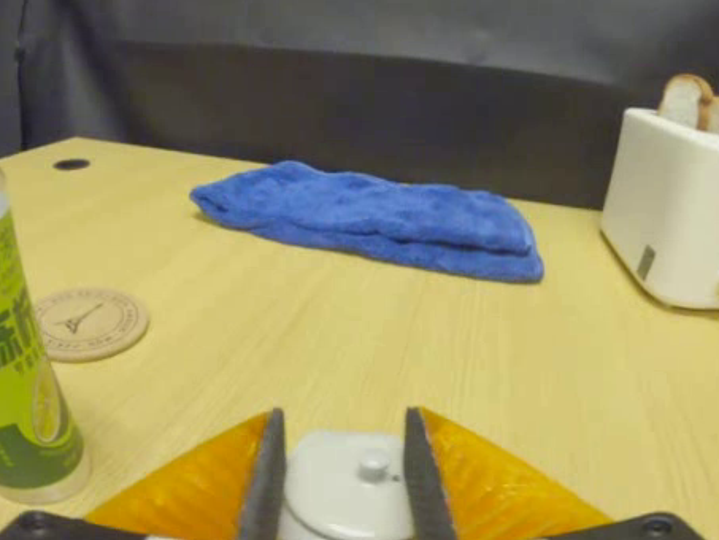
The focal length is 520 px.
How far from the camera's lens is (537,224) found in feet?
1.864

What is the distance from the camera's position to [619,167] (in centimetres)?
49.9

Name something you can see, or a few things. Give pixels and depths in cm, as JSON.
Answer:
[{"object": "coaster", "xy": [91, 323], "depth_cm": 30.7}, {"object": "folded blue towel", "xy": [373, 218], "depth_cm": 48.8}, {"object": "white toaster", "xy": [702, 205], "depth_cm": 33.3}, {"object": "white teapot lid", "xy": [349, 486], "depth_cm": 12.8}]

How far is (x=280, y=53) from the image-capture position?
63.6 cm

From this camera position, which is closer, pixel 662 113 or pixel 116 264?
pixel 116 264

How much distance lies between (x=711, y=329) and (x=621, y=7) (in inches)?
16.69

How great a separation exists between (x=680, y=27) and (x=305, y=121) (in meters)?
0.523

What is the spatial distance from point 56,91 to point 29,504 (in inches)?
35.95

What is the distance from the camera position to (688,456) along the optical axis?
223mm

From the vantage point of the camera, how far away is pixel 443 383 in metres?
0.298

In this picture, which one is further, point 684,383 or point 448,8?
point 448,8

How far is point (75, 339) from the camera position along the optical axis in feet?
0.944

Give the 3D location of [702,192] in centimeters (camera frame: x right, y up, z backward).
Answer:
(27.3, 5.8, -32.9)

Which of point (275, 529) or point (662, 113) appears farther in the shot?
point (662, 113)

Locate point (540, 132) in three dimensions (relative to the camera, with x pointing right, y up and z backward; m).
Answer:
(0.228, 0.189, -0.580)

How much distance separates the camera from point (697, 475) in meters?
0.207

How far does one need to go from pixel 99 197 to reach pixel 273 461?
0.531m

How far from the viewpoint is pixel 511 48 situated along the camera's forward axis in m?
0.539
